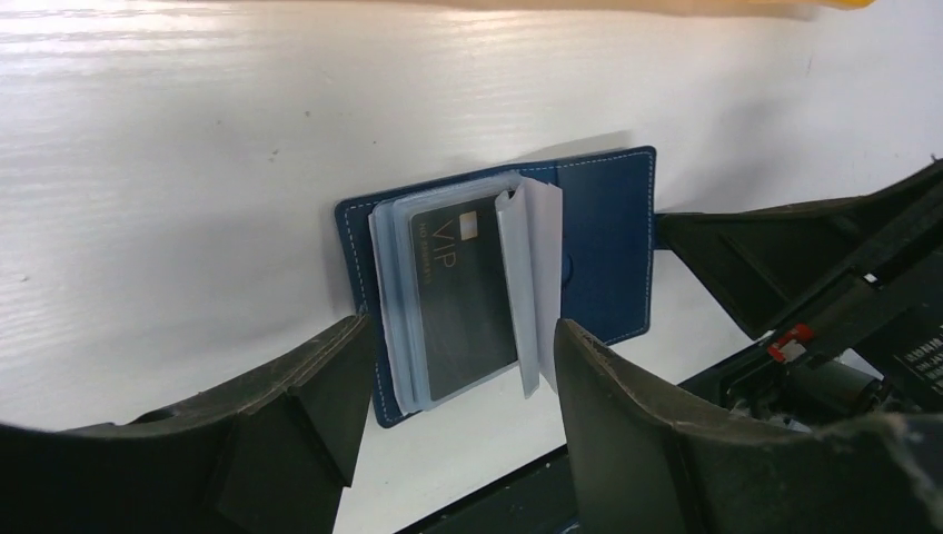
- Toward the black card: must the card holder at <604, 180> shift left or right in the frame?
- left
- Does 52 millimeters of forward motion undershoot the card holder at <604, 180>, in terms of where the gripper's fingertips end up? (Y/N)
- Y
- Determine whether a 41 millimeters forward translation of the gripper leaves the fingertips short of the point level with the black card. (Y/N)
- Y
